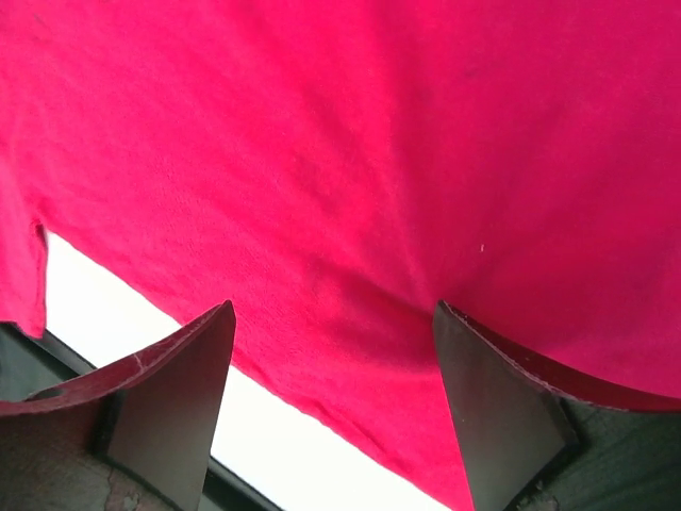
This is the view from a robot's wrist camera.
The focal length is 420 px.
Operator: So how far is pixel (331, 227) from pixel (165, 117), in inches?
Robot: Around 3.8 inches.
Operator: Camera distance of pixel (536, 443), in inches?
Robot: It's about 2.9 inches away.
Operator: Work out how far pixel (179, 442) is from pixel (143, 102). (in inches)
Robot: approx 6.2 inches
